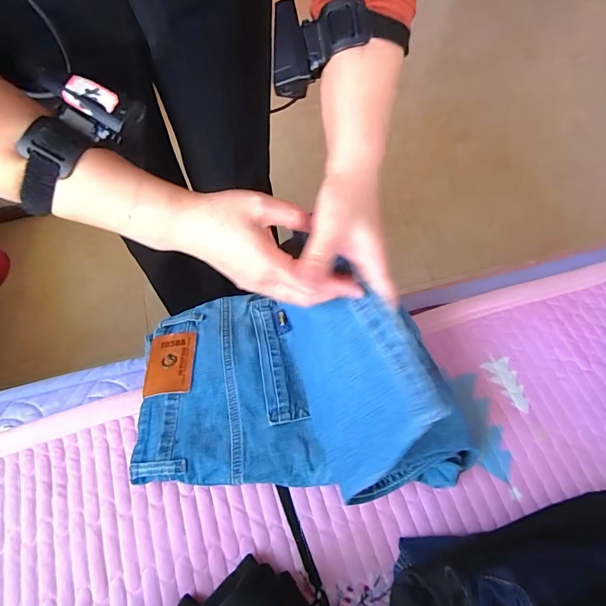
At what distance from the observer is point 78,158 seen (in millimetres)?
275

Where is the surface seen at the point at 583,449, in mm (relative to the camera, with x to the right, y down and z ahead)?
(292, 153, 402)

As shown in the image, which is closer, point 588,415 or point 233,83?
point 588,415

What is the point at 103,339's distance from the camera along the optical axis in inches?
39.92

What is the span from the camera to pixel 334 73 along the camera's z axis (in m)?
0.318

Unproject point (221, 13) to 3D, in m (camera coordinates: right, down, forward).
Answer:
(-0.092, -0.325, 0.441)

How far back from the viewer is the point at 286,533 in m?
0.371

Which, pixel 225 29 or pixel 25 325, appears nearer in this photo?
pixel 225 29

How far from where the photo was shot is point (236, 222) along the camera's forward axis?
0.289 metres

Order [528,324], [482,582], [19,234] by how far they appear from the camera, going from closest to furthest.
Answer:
[482,582]
[528,324]
[19,234]

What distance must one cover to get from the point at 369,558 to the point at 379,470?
0.123 meters

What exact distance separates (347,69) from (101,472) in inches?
17.05

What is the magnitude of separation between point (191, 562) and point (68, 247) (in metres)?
1.054

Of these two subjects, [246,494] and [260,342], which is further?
[260,342]

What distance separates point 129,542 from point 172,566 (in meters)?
0.046

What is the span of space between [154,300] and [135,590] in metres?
0.806

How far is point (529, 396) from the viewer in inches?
16.74

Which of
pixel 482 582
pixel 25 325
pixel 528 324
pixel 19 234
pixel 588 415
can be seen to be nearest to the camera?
pixel 482 582

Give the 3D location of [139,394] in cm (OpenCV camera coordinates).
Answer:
(-18.0, 10.1, 43.3)

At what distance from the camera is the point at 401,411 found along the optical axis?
29.6 centimetres

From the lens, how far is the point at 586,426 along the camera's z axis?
413 millimetres

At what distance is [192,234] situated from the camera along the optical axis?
0.297 meters

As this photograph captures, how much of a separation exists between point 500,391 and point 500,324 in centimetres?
8.1
